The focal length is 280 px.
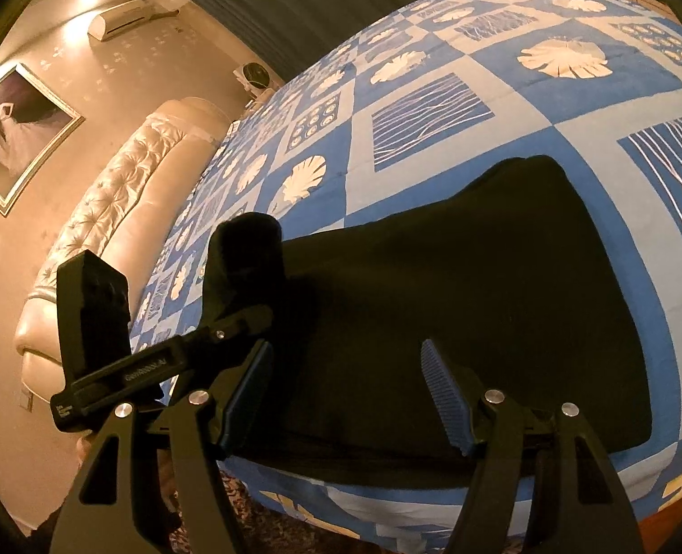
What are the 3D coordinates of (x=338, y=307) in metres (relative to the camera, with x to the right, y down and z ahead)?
(-0.002, 0.022, 0.203)

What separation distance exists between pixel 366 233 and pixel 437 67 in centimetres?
33.7

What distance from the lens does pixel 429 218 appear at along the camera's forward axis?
19.1 centimetres

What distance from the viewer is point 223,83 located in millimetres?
2008

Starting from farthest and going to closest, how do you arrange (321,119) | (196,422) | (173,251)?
1. (173,251)
2. (321,119)
3. (196,422)

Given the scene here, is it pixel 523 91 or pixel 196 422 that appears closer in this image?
pixel 196 422

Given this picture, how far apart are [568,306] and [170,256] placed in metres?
1.141

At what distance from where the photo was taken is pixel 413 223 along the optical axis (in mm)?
197

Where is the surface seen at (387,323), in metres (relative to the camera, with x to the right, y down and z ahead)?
(0.030, 0.030, 0.175)

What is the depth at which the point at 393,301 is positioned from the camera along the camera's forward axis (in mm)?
179

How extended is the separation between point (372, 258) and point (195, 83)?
2.673m

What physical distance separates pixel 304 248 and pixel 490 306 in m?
0.187

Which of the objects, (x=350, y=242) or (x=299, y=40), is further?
(x=299, y=40)

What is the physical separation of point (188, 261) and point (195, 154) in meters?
1.089

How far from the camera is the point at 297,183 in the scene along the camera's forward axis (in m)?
0.414

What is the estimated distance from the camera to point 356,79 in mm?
531

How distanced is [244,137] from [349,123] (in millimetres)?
942

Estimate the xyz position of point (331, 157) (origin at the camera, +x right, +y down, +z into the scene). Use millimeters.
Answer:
(-16, -179, 388)

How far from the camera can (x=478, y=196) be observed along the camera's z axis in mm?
175

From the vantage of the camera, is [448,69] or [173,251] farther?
[173,251]

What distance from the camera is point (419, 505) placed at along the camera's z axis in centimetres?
11.4

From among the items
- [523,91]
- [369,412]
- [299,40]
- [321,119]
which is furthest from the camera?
[299,40]

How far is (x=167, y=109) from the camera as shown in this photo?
134.6 centimetres
